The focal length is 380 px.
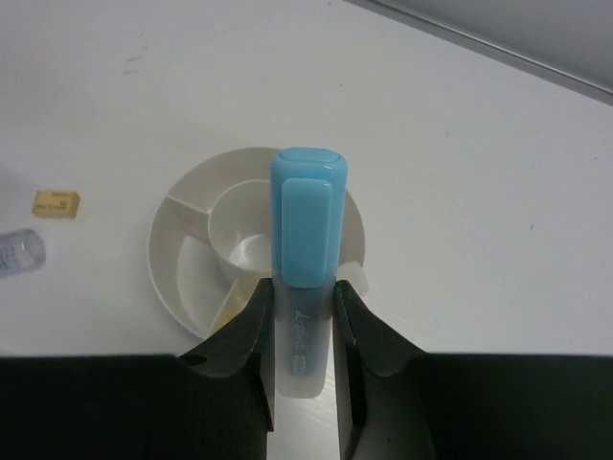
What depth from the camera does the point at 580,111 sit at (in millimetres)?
458

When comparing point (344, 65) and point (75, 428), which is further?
point (344, 65)

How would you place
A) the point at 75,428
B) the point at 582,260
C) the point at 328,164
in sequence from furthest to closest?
the point at 582,260
the point at 328,164
the point at 75,428

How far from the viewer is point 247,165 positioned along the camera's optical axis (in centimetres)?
29.4

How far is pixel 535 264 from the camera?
0.373m

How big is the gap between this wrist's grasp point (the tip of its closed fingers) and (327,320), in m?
0.015

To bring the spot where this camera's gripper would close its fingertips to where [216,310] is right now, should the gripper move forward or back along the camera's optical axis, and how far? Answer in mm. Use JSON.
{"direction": "forward", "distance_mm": 157}

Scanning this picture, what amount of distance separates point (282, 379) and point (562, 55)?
569 millimetres

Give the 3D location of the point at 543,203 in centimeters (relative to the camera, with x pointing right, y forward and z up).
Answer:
(24.7, 40.1, 3.3)

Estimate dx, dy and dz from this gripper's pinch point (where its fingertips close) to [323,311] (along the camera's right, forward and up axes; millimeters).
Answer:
(6, -9, -7)

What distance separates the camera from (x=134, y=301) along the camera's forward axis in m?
0.321

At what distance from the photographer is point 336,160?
0.112 meters

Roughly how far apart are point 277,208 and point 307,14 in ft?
1.470

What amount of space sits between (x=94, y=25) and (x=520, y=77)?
1.701 ft

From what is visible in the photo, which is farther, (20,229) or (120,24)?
(120,24)

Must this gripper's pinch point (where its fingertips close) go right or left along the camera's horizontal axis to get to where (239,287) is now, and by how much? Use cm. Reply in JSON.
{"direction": "left", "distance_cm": 4.5}

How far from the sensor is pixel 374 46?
1.521ft

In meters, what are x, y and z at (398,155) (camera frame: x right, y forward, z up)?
(0.092, 0.405, 0.085)

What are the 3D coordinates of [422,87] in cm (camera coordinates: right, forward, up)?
(13.0, 44.6, 17.5)

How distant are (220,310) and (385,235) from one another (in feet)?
0.626

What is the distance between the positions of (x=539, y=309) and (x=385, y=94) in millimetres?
280

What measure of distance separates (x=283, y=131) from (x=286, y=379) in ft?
0.976

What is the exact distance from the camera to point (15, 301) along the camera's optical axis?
1.020ft

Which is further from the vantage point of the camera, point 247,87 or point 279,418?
point 247,87

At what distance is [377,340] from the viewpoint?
0.285 feet

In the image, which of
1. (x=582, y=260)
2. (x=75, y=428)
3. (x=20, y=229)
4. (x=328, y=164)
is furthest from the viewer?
(x=582, y=260)

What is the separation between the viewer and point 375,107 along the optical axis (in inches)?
16.82
